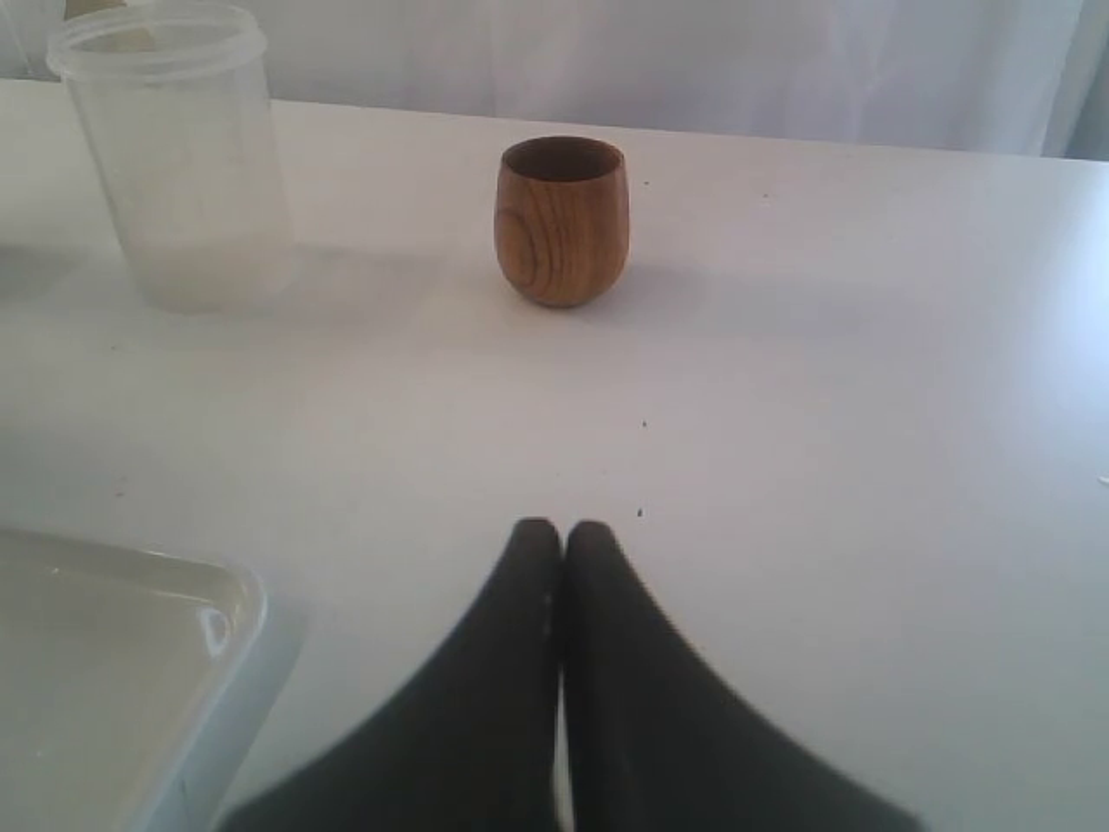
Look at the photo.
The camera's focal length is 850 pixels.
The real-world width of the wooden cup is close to 3.1in.
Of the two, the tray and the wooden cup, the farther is the wooden cup.
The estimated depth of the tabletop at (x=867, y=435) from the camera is 16.3in.
